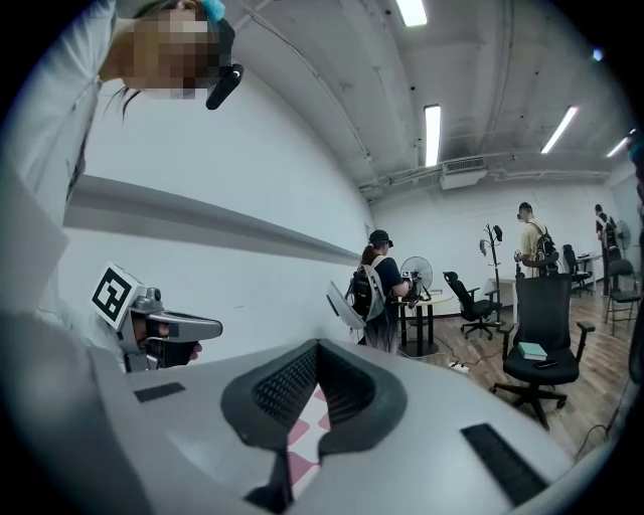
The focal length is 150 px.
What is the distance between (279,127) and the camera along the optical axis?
1068 mm

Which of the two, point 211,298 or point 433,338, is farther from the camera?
point 433,338

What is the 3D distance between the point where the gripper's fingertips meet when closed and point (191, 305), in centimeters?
79.6

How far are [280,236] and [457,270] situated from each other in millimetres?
3517

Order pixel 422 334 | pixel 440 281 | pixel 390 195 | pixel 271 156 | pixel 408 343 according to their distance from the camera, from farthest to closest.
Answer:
pixel 390 195 > pixel 440 281 > pixel 408 343 > pixel 422 334 > pixel 271 156

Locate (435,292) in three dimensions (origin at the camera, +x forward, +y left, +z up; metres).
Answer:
(1.867, -1.627, -0.382)

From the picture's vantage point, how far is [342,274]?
2045 mm

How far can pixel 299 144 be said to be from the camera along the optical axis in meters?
1.307

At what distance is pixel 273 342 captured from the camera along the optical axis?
0.964 metres

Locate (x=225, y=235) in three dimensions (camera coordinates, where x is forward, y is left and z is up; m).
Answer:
(0.794, 0.559, 0.174)

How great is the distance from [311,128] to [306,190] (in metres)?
1.197

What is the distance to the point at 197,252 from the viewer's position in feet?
2.129

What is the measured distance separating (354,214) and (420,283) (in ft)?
4.844

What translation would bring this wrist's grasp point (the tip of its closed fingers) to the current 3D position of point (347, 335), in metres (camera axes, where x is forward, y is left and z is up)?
(1.823, -0.358, -0.890)

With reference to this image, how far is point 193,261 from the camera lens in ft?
2.054

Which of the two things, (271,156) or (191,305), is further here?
(271,156)

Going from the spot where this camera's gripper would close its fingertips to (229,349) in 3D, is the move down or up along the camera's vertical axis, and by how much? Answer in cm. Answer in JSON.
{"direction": "down", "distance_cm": 41.1}

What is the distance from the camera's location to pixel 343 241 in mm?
1833

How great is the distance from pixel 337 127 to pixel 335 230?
5.068 feet

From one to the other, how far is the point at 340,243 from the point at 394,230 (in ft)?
7.607

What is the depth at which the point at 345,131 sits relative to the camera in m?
1.748

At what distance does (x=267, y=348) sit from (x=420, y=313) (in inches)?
68.94

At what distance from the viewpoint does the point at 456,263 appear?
102.62 inches

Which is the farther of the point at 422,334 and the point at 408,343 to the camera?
the point at 408,343

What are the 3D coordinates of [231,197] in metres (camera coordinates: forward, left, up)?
(0.687, 0.468, 0.355)

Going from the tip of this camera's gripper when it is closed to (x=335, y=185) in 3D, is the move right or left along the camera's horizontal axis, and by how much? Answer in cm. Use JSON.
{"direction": "right", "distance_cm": 19.8}

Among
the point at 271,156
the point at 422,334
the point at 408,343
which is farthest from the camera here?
the point at 408,343
